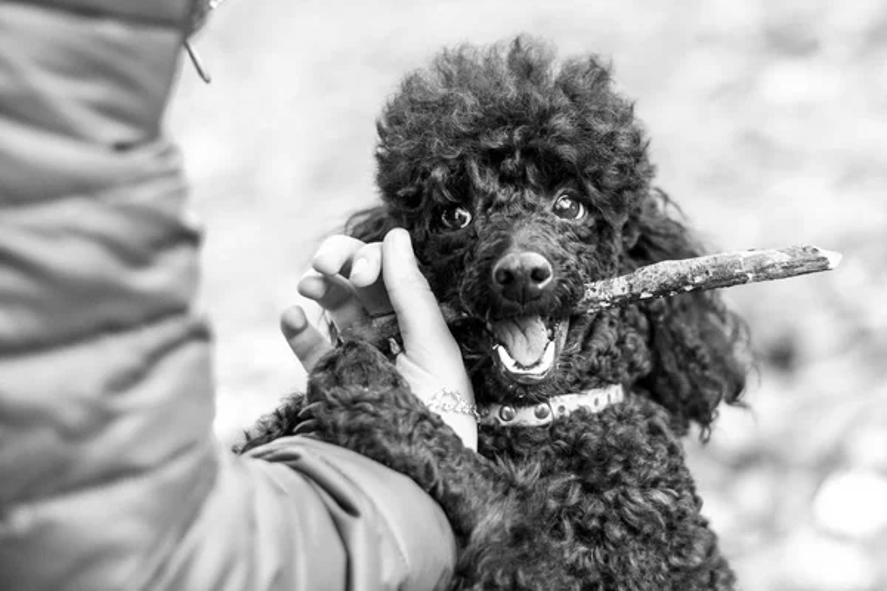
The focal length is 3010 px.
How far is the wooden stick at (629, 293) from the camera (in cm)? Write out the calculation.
Edges: (373, 330), (831, 252)
Real size ≈ 21.1 cm
Size in pixels = √((831 - 373)² + (330 - 252)²) = 465 px
Distance = focal length × real size / size in pixels = 3010 × 21.1 / 465 = 136.6 cm
